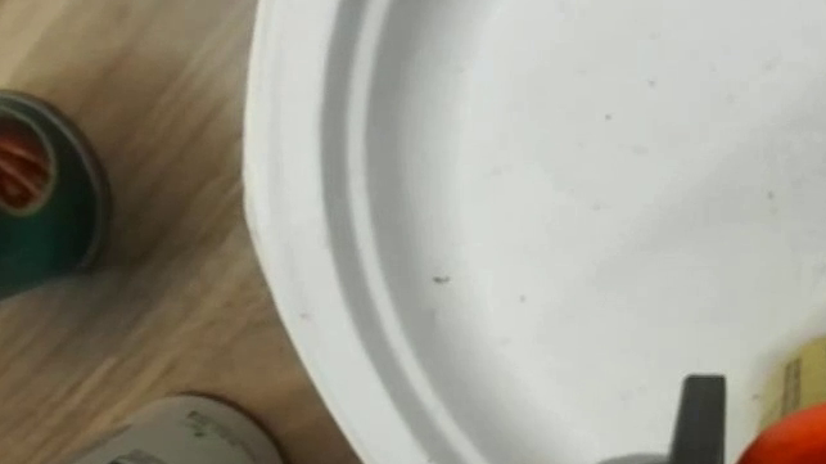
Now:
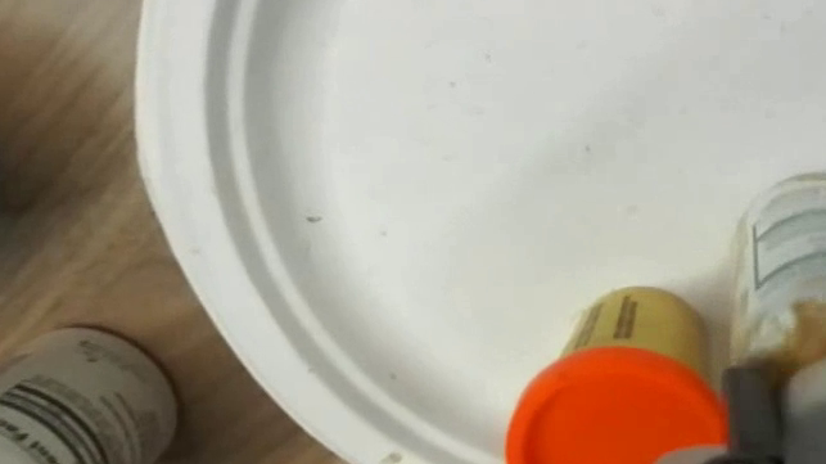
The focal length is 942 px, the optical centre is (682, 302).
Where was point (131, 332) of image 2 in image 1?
[247, 402]
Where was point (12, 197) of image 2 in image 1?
[127, 249]
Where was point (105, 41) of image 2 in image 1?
[231, 70]
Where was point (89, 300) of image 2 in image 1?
[202, 365]
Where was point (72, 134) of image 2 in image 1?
[189, 179]
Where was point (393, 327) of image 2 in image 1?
[530, 408]
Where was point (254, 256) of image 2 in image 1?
[374, 320]
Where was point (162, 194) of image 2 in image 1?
[273, 246]
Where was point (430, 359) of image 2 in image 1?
[572, 448]
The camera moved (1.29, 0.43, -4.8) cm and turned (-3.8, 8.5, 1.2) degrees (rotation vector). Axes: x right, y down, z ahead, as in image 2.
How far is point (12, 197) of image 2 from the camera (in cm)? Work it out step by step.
Match in image 1: (127, 249)
Lens distortion: small
With the camera's turn undone = (127, 249) rotated by (3.8, -8.5, -1.2) degrees = (-87, 191)
Parallax in x = -87 - 12 = -99 px
Pixels from centre = -87 - 682 = -769 px
Depth = (focal length · move right - pixels from centre · move ahead) / parallax = (942 · 1.29 - (-769) · (-4.8)) / (-99) = (1215.18 - 3691.2) / (-99) = -2476.02 / (-99) = 25.0 cm
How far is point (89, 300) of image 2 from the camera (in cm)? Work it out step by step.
Match in image 1: (202, 365)
Lens distortion: small
With the camera's turn undone = (202, 365) rotated by (3.8, -8.5, -1.2) degrees = (13, 318)
Parallax in x = 13 - 89 = -76 px
Pixels from centre = 13 - 682 = -669 px
Depth = (focal length · move right - pixels from centre · move ahead) / parallax = (942 · 1.29 - (-669) · (-4.8)) / (-76) = (1215.18 - 3211.2) / (-76) = -1996.02 / (-76) = 26.3 cm
